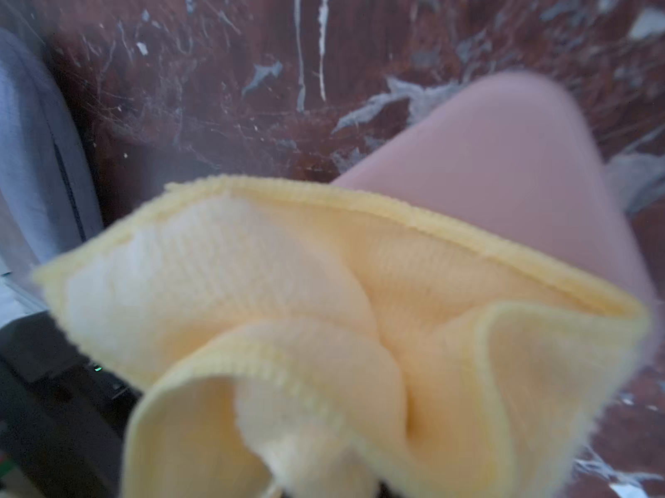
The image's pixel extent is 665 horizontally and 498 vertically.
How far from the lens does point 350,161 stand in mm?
102

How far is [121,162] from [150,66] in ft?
0.235

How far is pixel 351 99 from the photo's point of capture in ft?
0.304

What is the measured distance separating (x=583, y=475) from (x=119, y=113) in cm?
27.3

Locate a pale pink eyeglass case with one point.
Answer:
(511, 169)

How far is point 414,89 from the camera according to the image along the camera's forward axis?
8.2cm

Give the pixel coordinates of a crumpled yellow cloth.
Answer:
(299, 301)

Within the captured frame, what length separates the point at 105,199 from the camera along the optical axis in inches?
8.27

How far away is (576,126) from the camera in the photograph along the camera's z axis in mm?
67

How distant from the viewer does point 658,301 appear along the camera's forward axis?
0.074m

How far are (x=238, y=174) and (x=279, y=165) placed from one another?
1.02 inches

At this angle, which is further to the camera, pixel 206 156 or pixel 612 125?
pixel 206 156

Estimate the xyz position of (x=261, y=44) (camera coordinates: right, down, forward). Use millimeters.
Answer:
(-25, -68, 100)

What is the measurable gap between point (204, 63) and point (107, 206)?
0.503 feet

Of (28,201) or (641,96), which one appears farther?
(28,201)

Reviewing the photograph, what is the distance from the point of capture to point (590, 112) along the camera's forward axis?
2.58 inches

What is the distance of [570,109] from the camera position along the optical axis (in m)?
0.067

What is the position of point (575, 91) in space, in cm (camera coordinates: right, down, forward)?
(5.9, -3.6, 6.5)

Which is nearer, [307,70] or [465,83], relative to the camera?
[465,83]
